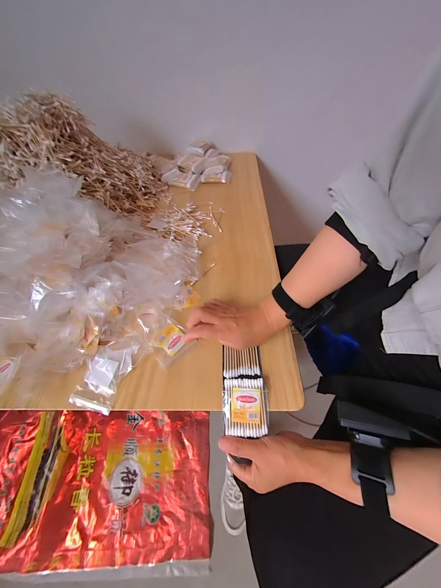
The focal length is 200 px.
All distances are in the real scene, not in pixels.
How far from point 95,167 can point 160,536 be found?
0.981 m

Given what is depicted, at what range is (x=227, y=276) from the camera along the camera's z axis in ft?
1.345

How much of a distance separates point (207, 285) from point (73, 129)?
474 mm

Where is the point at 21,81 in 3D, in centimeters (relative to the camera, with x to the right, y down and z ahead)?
(-41.9, -44.9, 41.7)

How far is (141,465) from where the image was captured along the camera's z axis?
0.652 m

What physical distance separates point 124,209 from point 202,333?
1.325 feet

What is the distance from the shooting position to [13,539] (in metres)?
0.551

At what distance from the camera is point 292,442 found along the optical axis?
25.2 cm

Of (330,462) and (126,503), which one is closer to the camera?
(330,462)

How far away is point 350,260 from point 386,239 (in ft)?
0.132

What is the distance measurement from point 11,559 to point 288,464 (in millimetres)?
879

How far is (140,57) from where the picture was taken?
0.341m

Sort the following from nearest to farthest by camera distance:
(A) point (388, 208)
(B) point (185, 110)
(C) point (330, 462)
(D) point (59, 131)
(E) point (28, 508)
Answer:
(A) point (388, 208)
(C) point (330, 462)
(D) point (59, 131)
(B) point (185, 110)
(E) point (28, 508)

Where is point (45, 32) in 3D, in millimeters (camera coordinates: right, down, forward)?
(-284, -425, 322)

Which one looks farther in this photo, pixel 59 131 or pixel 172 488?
pixel 172 488

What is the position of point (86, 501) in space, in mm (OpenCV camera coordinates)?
(-408, 633, 603)

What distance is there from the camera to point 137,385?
298 mm

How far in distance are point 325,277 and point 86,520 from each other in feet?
3.041

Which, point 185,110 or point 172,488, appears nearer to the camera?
point 185,110

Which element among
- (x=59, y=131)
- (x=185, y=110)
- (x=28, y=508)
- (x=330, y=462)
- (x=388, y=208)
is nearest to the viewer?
(x=388, y=208)

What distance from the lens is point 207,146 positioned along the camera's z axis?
0.652m

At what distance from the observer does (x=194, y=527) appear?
1.841 ft

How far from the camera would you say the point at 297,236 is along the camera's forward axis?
0.872 m
